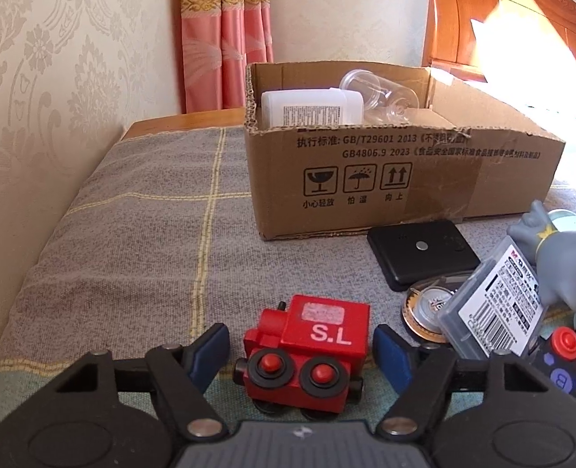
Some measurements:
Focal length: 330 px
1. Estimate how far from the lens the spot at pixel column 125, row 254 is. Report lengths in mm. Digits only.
201
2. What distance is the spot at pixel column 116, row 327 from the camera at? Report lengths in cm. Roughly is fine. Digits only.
16
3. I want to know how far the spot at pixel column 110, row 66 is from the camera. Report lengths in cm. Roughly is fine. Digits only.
35
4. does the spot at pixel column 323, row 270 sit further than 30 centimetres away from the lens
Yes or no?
no
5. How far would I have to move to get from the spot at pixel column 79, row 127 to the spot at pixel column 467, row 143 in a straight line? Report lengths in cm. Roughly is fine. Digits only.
36
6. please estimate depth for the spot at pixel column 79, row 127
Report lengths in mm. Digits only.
289
